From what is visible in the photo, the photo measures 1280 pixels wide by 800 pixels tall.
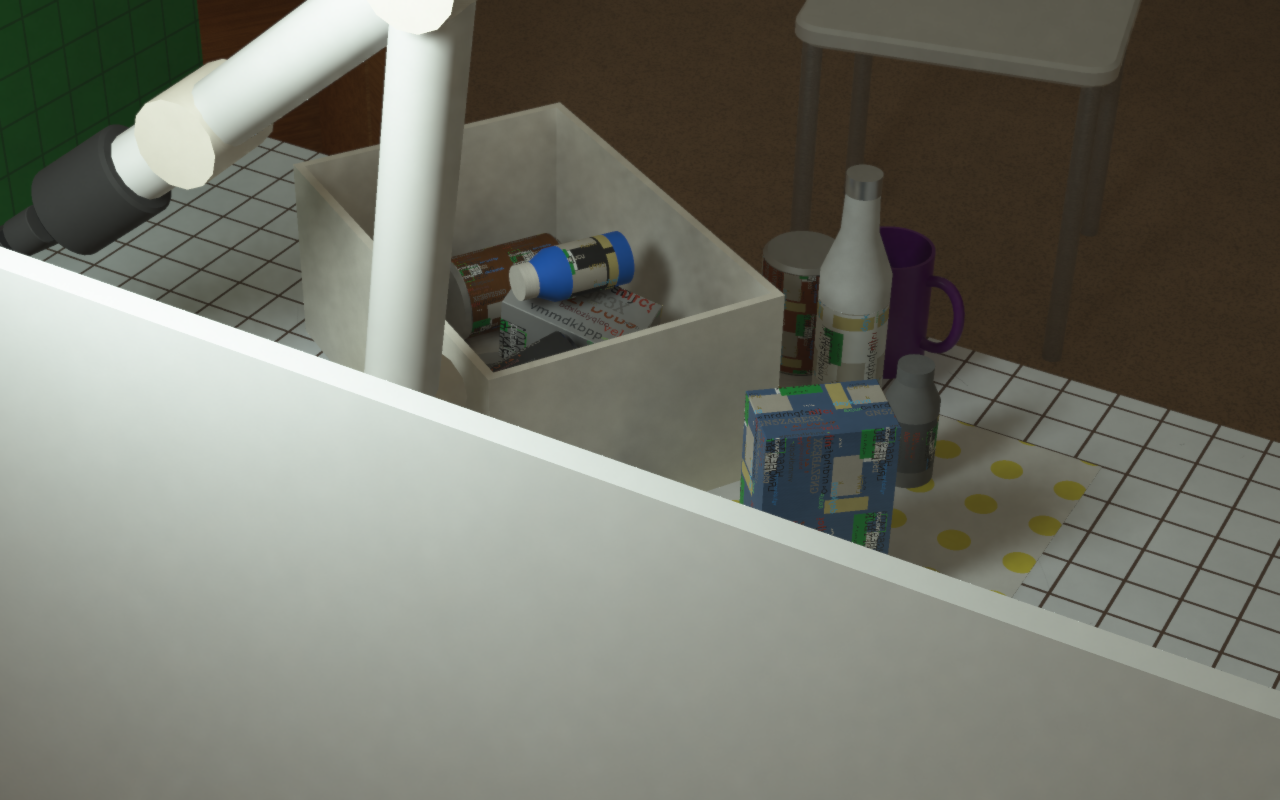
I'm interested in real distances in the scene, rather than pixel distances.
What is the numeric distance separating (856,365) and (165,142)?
0.604 meters

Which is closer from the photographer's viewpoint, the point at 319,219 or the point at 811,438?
the point at 811,438

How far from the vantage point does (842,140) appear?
12.131 feet

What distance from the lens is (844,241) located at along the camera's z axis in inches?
70.99

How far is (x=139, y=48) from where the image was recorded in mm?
2220

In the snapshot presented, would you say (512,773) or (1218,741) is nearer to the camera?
(1218,741)

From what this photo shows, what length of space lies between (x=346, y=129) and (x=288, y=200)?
1.234 meters

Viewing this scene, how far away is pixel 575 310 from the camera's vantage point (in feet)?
6.039

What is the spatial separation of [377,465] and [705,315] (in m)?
0.475

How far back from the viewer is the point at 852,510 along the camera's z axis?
5.367 feet

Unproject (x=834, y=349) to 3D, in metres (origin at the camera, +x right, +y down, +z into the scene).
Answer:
(0.163, -0.042, 1.845)

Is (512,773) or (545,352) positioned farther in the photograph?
(545,352)

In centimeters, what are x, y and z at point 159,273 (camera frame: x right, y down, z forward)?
(-45.3, -11.9, 207.6)

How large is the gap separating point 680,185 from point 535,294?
5.818 feet

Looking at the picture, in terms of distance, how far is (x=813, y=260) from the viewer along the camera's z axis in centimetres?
190.2

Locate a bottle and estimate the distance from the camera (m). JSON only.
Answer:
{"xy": [574, 268], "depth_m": 1.809}

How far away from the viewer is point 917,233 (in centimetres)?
194.1

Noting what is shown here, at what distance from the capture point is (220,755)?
152.5 centimetres
